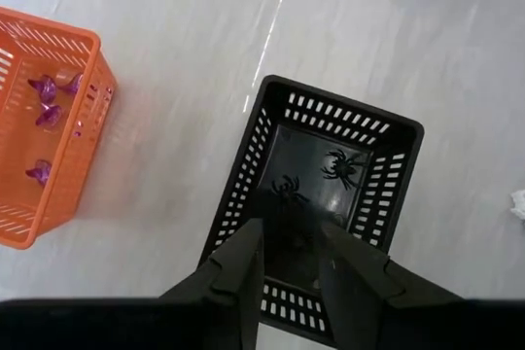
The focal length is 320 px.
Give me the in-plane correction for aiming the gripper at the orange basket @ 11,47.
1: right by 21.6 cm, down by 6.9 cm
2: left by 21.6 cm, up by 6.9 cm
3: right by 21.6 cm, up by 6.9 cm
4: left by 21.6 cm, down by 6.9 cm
2
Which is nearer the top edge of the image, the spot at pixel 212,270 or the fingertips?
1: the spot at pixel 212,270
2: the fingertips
2
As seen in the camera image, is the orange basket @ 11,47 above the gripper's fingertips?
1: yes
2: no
1
